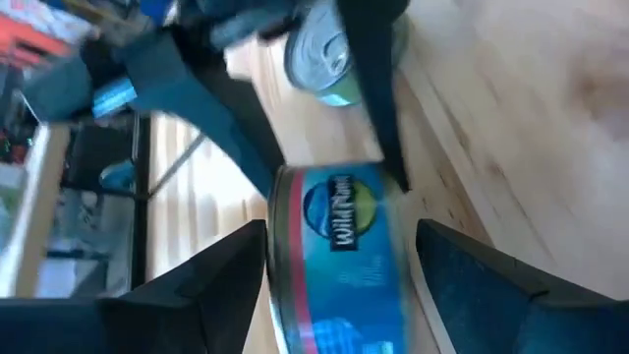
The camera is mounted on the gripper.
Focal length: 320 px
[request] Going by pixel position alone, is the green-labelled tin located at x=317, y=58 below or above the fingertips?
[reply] In the frame, the green-labelled tin located at x=317, y=58 is above the fingertips.
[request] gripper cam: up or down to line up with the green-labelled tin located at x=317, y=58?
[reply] Aiming the end effector at the green-labelled tin located at x=317, y=58 requires, in the camera image, a move up.
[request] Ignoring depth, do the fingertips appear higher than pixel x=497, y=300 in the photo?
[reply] Yes.
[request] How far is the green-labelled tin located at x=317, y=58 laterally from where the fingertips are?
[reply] The off-center distance of the green-labelled tin located at x=317, y=58 from the gripper centerline is 10 millimeters to the left.
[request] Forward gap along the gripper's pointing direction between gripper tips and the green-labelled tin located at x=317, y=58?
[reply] Ignoring sideways offset, the green-labelled tin located at x=317, y=58 is ahead of the fingertips along the gripper's pointing direction by 129 millimeters.
